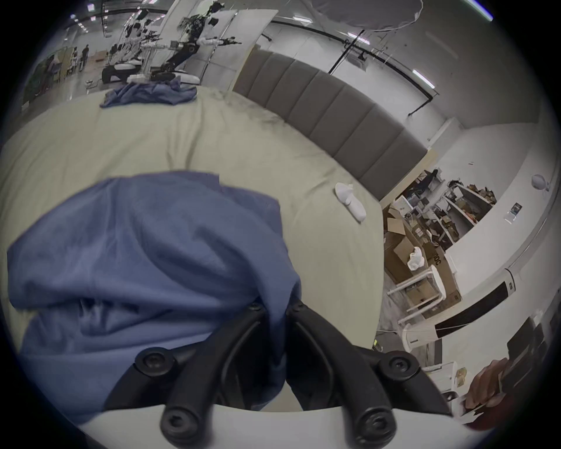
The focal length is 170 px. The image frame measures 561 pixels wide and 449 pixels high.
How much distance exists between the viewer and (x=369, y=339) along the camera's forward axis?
0.19 m

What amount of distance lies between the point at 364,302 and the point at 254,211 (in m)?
0.23

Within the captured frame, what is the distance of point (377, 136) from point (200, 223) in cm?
77.2

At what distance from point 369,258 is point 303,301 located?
0.22 meters

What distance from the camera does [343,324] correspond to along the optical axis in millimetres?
186

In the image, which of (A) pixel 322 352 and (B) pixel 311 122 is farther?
(B) pixel 311 122

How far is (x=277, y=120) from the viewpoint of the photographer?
678 mm

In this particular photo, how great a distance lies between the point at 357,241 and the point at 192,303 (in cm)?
33.9

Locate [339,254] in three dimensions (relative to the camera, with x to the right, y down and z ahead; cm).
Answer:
(10.4, 5.1, 27.8)

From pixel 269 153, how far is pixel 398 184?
0.61 m

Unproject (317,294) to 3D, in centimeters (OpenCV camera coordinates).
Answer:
(4.8, 9.0, 19.9)

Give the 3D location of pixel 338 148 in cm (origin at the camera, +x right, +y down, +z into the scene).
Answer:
(27.0, -35.8, 69.1)

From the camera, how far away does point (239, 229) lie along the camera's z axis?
126 millimetres

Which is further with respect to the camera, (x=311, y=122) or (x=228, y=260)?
(x=311, y=122)

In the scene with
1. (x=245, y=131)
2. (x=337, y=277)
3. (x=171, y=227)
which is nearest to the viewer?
(x=171, y=227)

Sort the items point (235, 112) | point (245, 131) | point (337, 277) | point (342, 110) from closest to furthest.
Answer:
point (337, 277) → point (245, 131) → point (235, 112) → point (342, 110)

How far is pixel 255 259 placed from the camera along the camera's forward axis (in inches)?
4.55

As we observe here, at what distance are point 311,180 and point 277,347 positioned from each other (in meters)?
0.39

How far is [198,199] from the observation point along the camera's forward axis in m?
0.13

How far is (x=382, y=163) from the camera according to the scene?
2.029ft

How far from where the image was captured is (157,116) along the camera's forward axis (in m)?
0.27

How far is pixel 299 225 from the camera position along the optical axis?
0.886ft

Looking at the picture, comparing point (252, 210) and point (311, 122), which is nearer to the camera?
point (252, 210)
